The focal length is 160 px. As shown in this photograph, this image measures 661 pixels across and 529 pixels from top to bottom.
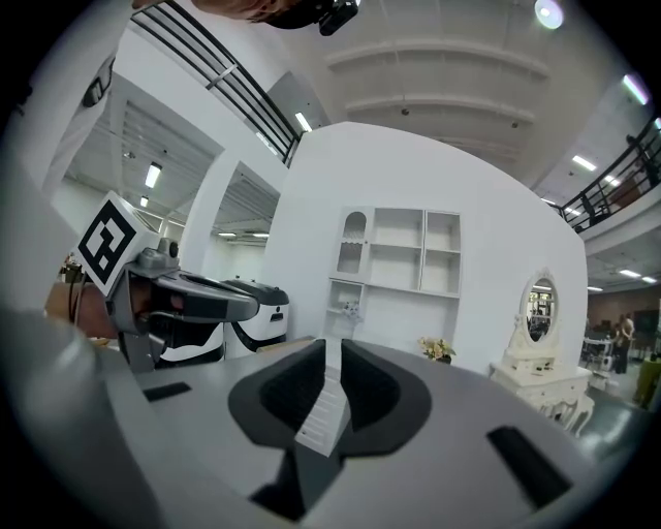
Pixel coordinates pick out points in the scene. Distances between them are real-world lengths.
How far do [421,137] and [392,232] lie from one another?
4.425 ft

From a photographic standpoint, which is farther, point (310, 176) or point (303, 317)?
point (310, 176)

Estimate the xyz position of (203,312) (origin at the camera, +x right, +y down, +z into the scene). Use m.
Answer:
(-0.115, 0.042, 0.112)

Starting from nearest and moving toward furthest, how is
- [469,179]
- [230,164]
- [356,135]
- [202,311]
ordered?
[202,311] → [469,179] → [230,164] → [356,135]

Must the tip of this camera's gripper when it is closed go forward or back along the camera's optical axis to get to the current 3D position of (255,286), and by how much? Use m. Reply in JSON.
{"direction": "forward", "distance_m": 1.139}

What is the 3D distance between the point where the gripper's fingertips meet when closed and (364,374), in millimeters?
41

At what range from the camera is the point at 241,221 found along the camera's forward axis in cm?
407.6

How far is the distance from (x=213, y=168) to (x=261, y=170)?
0.66m

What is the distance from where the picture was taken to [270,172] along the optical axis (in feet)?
6.21

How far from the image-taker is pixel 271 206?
113.04 inches

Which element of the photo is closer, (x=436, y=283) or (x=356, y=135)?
(x=436, y=283)

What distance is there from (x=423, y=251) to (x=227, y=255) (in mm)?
6614

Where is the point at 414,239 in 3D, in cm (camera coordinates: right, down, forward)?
(73.5, -23.9, 131.2)

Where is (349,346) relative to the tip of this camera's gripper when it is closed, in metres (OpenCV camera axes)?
(0.017, -0.002, -0.016)

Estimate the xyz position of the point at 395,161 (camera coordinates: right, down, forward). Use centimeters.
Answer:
(68.9, -116.4, 149.5)

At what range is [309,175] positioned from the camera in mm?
1957

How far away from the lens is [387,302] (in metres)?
1.31

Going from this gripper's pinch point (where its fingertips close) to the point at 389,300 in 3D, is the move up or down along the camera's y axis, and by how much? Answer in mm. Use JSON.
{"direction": "down", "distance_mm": 251}

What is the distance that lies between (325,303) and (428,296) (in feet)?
2.84

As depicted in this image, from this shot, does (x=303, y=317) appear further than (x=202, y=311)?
Yes

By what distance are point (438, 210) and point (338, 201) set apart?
1029mm

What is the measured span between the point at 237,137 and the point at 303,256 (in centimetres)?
162.3

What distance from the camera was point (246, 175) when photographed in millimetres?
1748

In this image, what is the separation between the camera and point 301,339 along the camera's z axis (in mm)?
1347

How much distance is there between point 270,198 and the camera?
2.58 meters

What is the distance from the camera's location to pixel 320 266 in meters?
1.62

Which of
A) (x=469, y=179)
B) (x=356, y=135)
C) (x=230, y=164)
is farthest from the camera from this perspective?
(x=356, y=135)
